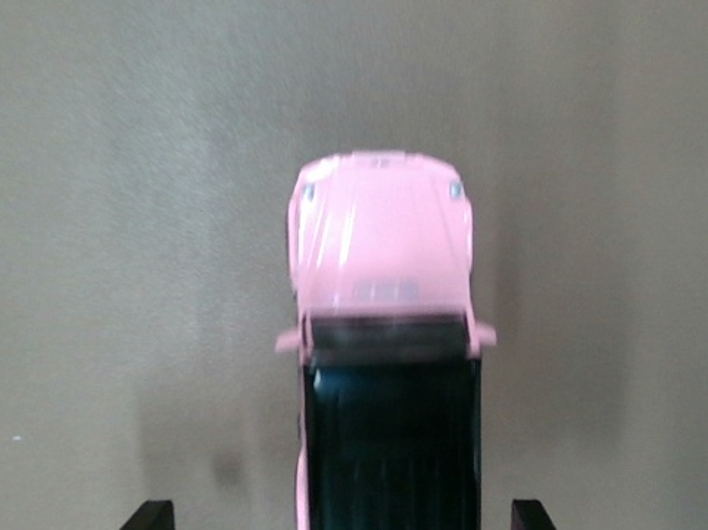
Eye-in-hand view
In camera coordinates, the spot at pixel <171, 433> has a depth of 179 mm.
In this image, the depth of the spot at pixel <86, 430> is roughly 178 mm.
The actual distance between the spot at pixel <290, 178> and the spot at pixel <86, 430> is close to 101 mm.
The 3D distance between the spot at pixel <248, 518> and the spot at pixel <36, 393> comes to 76 mm.
